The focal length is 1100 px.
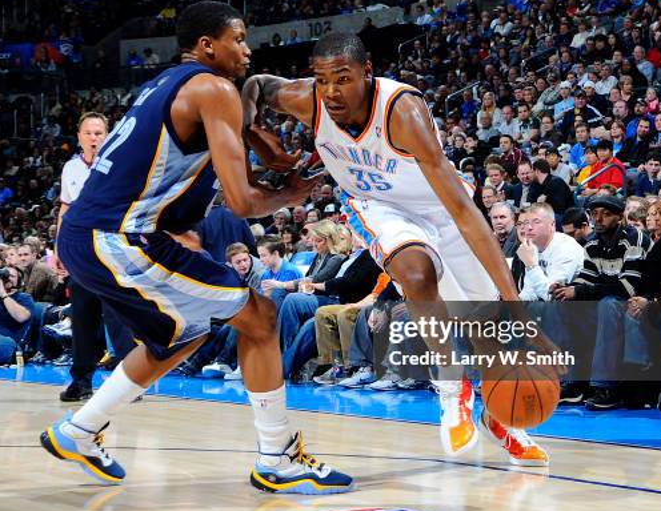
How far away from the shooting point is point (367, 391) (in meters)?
7.52

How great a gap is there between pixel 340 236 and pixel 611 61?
6.09 m

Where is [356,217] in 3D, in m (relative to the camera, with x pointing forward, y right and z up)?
(4.64, 0.11, 0.16)

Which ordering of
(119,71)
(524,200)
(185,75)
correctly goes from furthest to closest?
(119,71) > (524,200) > (185,75)

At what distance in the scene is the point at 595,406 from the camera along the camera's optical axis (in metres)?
6.38

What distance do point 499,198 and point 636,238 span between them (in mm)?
2410

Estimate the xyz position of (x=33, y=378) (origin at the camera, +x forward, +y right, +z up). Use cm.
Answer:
(875, -237, -99)

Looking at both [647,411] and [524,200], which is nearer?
[647,411]

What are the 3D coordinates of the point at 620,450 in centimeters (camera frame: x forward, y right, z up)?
(479, 125, -84)

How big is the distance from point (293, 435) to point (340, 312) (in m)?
3.81

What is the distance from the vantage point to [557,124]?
12583 mm

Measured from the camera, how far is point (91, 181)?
374 cm

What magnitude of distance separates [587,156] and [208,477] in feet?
24.3

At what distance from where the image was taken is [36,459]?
177 inches

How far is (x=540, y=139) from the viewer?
1238 cm

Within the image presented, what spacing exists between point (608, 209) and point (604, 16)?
29.0 ft

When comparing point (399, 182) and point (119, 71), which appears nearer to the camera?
point (399, 182)

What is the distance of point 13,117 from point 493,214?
57.6ft

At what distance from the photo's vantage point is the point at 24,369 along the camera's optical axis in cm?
961

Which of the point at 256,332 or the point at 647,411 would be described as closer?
the point at 256,332

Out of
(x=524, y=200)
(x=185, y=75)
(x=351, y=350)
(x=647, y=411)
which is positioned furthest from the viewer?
(x=524, y=200)

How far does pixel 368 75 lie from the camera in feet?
13.9

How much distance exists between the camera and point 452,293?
4.77 m
